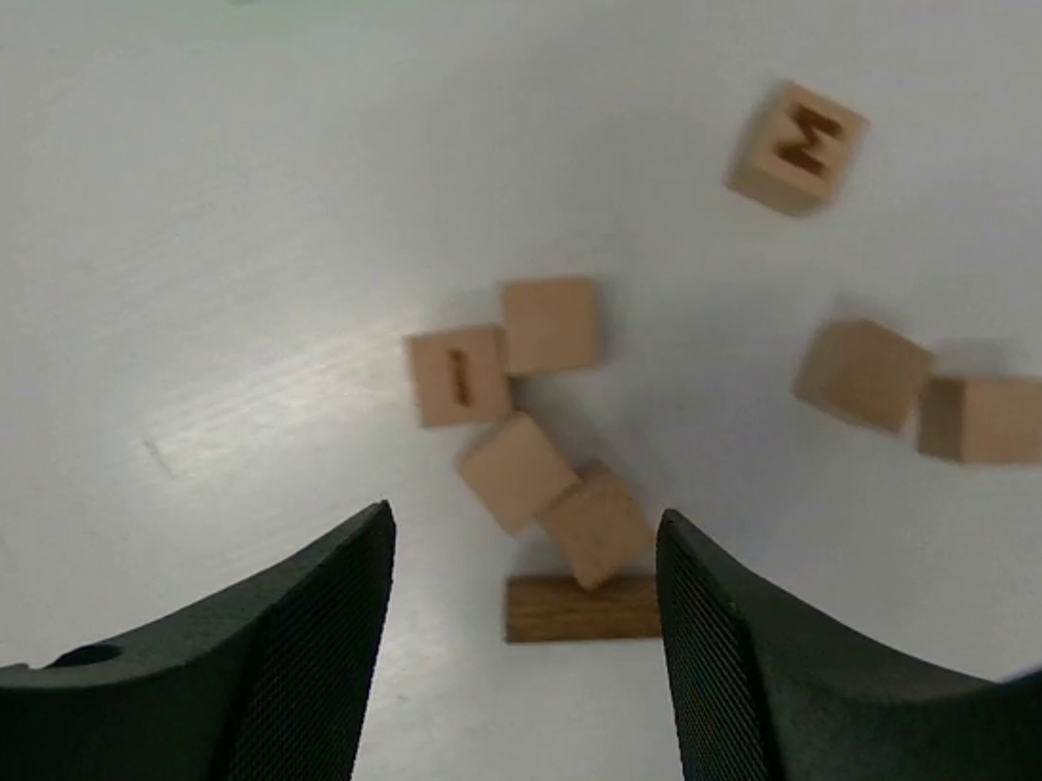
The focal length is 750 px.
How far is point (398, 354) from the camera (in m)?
0.265
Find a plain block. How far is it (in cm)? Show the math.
Position in the image: (554, 323)
Endpoints: (549, 277), (557, 370)
Size in the image = sqrt((557 - 549)^2 + (370 - 277)^2) = 93 px
Real size: about 3.0 cm
Distance = focal length * real size / size in the image = 750 * 3.0 / 93 = 24.2 cm
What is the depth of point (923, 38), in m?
0.263
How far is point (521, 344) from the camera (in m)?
0.241
